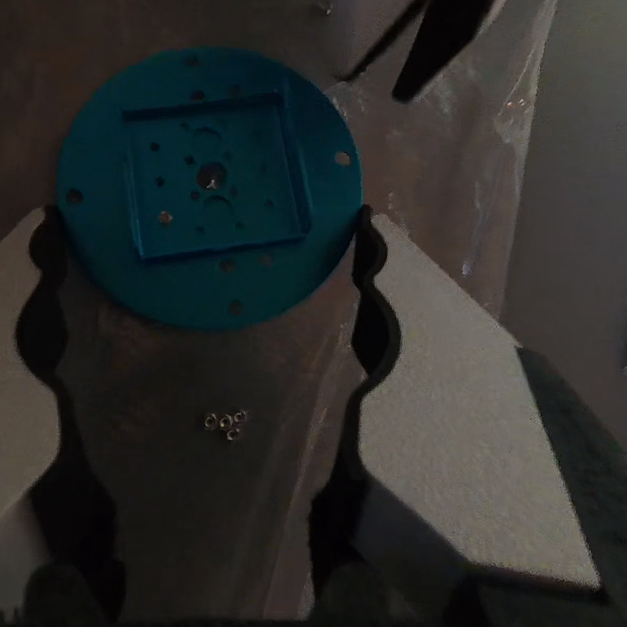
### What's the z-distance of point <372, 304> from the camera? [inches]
Approximately 4.2 inches

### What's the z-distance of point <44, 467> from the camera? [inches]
Approximately 2.7 inches

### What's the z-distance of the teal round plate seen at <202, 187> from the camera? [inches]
Approximately 5.7 inches

